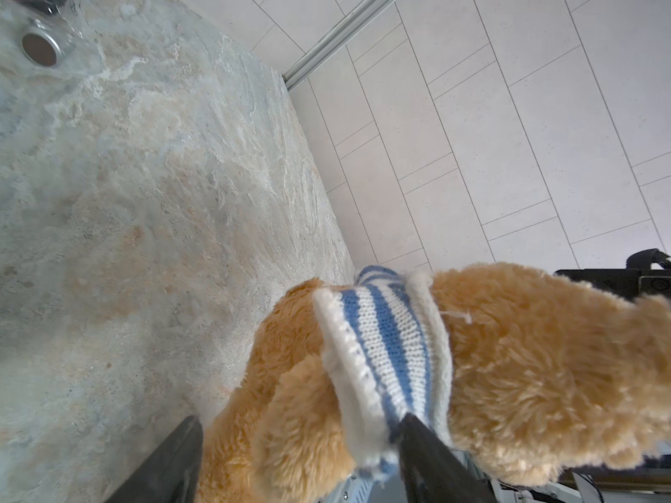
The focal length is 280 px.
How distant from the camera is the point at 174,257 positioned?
29.5 cm

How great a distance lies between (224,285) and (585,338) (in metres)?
0.331

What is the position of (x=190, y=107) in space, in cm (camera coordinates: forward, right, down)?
(40.5, -21.9, -20.0)

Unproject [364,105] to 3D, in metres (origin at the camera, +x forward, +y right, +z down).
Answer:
(0.778, 0.069, -0.357)

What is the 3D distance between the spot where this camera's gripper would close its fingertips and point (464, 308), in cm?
8.2

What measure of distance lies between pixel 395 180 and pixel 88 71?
2.122 ft

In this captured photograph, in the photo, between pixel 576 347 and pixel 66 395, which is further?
pixel 66 395

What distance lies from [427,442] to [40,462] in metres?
0.247

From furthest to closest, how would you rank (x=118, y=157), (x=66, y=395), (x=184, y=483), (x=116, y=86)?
(x=116, y=86) > (x=118, y=157) > (x=66, y=395) > (x=184, y=483)

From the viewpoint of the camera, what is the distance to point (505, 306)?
12.3 cm

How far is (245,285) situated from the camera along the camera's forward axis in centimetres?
38.0

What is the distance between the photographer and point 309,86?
82.3cm

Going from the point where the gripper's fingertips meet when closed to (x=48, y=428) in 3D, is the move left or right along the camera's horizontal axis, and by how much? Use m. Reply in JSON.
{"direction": "left", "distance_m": 0.185}

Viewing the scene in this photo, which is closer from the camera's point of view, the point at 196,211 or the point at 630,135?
the point at 196,211

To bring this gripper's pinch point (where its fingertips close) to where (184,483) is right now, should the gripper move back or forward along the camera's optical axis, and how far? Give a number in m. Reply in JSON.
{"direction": "back", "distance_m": 0.020}

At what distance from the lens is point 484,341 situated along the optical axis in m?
0.118

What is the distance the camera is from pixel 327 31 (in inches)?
29.57

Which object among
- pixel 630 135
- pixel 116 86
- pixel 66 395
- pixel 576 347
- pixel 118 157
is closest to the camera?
pixel 576 347

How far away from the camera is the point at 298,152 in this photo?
69.6 cm

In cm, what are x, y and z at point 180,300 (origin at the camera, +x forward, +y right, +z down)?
(28.3, -16.9, 5.0)

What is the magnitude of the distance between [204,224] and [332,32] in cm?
65.2

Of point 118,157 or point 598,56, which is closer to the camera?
point 118,157

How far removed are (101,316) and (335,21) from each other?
80.8 cm

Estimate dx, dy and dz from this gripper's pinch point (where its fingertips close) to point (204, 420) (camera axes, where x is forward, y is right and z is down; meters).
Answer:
(0.173, -0.120, 0.105)

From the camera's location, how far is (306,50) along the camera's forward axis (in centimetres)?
77.2

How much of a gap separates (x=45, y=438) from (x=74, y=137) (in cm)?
24.4

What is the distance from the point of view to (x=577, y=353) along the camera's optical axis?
110mm
